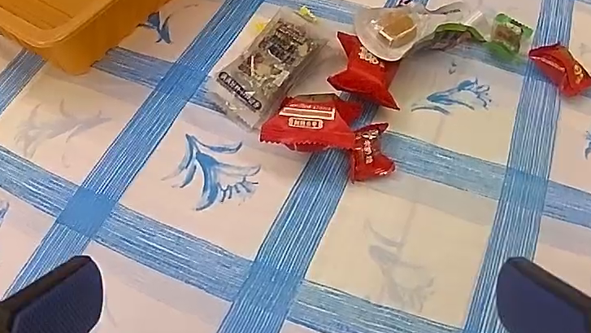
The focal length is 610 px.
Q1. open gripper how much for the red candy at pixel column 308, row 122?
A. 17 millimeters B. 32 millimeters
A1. B.

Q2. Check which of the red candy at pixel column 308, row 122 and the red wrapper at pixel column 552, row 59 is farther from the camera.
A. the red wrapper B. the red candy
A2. A.

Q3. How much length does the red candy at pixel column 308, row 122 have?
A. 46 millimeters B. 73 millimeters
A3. A.

